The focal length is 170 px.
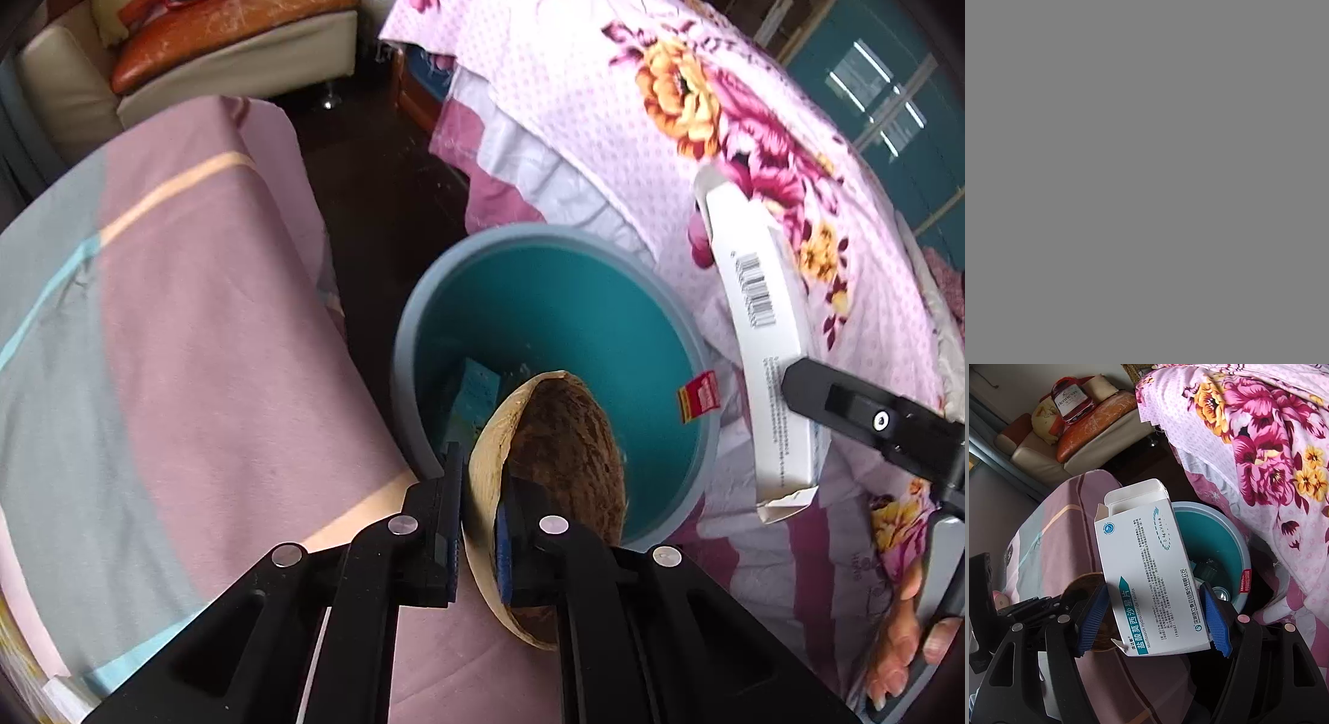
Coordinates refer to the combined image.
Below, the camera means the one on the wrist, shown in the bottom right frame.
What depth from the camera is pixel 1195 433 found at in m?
0.270

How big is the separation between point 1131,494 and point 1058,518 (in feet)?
0.908

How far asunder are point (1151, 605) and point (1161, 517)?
0.199ft

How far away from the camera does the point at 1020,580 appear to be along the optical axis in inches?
14.10

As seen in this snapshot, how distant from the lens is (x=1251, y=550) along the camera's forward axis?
358 millimetres

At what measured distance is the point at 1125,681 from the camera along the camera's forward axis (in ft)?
0.618

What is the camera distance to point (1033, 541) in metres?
0.376

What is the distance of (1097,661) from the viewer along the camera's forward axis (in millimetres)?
185

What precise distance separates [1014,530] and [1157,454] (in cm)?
108.3

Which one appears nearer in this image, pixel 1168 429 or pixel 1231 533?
pixel 1231 533

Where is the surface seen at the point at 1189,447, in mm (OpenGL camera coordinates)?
(89, 215, -328)

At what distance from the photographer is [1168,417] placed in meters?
0.313

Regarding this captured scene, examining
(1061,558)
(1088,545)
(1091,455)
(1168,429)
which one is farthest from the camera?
(1091,455)

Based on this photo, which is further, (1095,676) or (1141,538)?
(1095,676)

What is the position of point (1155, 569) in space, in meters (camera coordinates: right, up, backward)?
(0.004, -0.017, -0.111)

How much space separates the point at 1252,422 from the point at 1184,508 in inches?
7.03

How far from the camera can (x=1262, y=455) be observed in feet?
0.463
